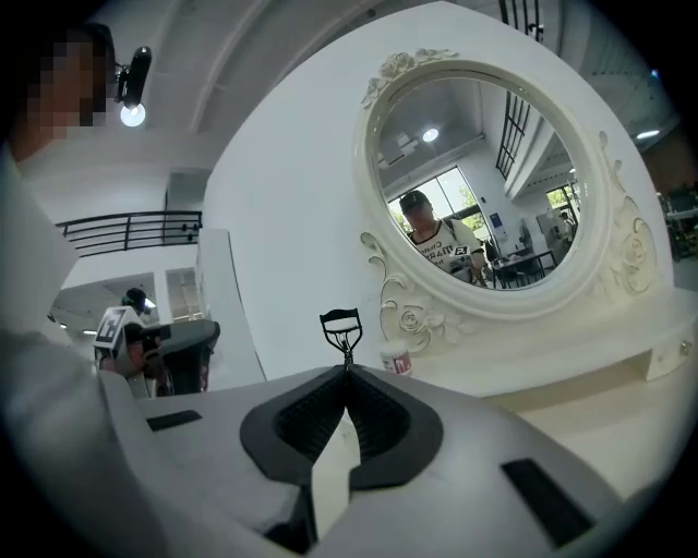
- Could you check which is nearer to the camera, the point at (x=372, y=320) or the jar @ (x=395, y=358)?
- The jar @ (x=395, y=358), by the look of it.
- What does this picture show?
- A fisheye view of a grey and black gripper holding a black eyelash curler in front of a white dressing table with an ornate oval mirror that reflects a person in a cap.
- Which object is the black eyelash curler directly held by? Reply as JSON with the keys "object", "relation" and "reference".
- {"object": "black eyelash curler", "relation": "held between", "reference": "gripper jaws"}
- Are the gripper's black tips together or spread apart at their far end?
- Together
- Next, the distance between the jar @ (x=395, y=358) and the point at (x=264, y=190).
- I'd say 967 millimetres.
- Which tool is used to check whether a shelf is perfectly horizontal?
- A spirit level
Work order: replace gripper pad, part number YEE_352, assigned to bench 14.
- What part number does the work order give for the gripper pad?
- The part number is YEE_352.
- Guess how far the point at (x=454, y=154) is from the lens.
- About 265 millimetres from the camera.
